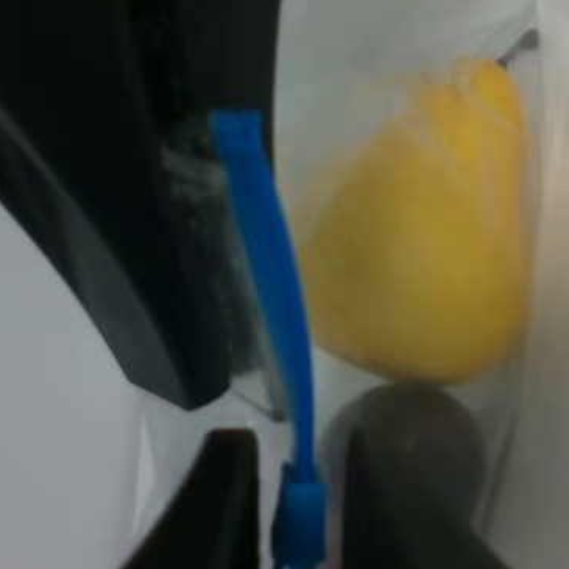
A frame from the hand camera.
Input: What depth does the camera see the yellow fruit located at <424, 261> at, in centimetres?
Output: around 21.0 cm
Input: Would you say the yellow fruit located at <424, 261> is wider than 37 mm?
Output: yes
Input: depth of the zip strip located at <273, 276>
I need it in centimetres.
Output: around 11.2 cm
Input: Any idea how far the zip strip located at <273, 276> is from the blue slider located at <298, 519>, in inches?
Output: around 1.2 in
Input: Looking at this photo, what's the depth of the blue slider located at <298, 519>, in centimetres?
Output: around 11.9 cm
